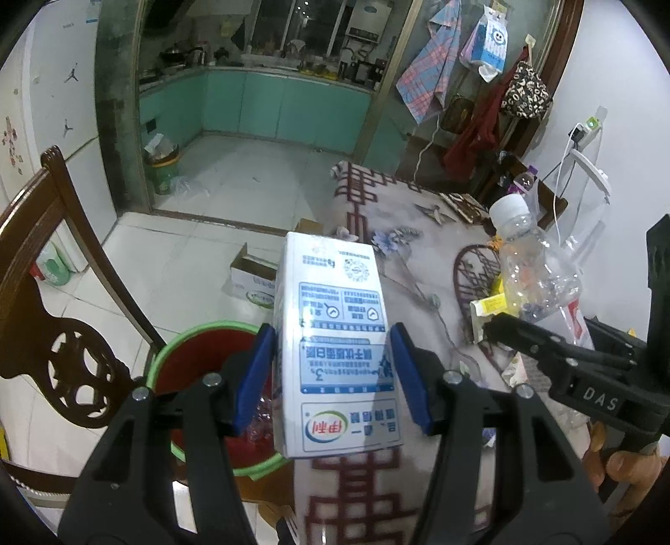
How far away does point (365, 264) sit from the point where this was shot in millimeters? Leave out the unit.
140
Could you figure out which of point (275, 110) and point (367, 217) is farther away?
point (275, 110)
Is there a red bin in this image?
Yes
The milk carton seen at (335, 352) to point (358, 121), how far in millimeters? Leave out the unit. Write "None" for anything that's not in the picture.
2606
